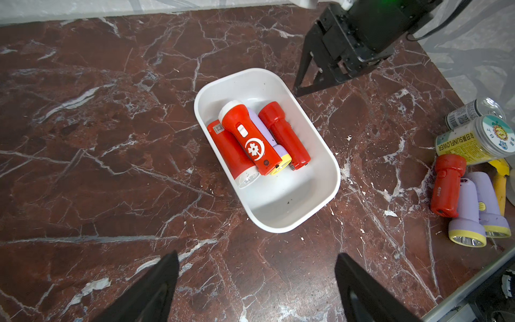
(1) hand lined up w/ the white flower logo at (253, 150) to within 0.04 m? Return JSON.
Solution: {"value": true}
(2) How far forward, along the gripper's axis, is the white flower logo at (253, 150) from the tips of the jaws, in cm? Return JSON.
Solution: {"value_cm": 18.7}
